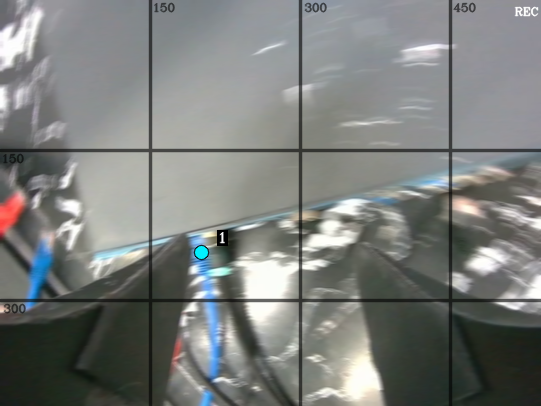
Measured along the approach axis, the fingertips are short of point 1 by 0.05 meters.
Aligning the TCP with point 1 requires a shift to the left.
